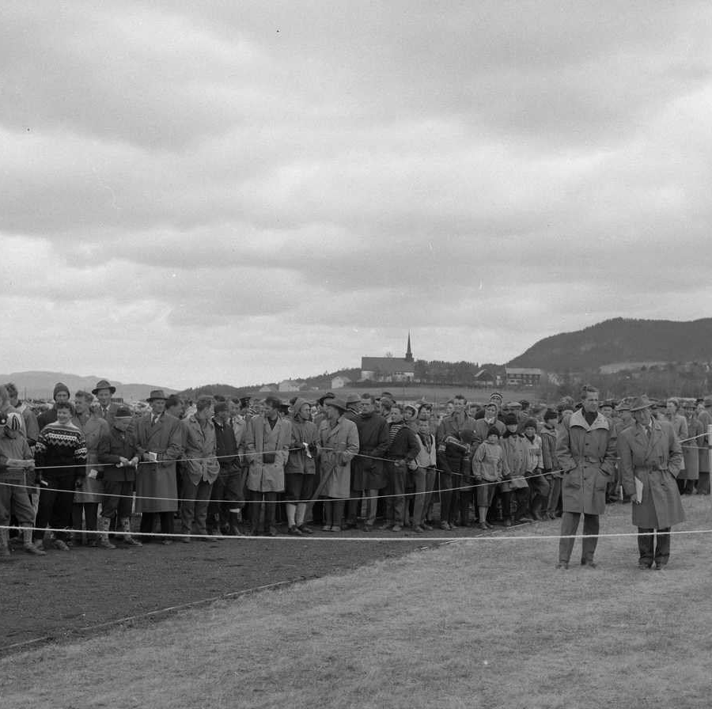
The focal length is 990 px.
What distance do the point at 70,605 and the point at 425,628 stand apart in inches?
125

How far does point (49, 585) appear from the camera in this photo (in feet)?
31.8

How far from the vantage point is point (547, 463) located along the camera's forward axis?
1783 centimetres

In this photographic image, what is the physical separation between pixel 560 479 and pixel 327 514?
16.1 feet

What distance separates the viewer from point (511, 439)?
16652 mm

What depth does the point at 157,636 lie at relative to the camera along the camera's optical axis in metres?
7.72

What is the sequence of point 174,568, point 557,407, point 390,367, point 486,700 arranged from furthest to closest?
1. point 390,367
2. point 557,407
3. point 174,568
4. point 486,700

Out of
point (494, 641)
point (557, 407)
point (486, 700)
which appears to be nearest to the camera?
point (486, 700)

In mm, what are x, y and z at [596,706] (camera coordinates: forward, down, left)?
(5973, 2150, -1471)

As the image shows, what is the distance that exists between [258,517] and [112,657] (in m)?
7.20

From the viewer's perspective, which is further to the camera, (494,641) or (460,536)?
(460,536)

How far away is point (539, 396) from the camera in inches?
1313

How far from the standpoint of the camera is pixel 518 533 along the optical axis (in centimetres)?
1502

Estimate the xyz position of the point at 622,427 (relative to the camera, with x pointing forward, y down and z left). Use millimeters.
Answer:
(13613, 1018, -3693)

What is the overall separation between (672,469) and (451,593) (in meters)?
3.37

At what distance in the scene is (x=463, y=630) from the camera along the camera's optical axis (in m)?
7.97

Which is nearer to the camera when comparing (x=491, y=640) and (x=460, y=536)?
(x=491, y=640)

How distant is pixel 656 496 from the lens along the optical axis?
36.8ft

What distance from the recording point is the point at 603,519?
1620 centimetres

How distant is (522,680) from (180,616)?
10.5 feet

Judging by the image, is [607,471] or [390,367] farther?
[390,367]

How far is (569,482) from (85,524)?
6053 millimetres

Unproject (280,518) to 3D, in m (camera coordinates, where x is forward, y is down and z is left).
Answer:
(15.23, 2.52, 1.16)
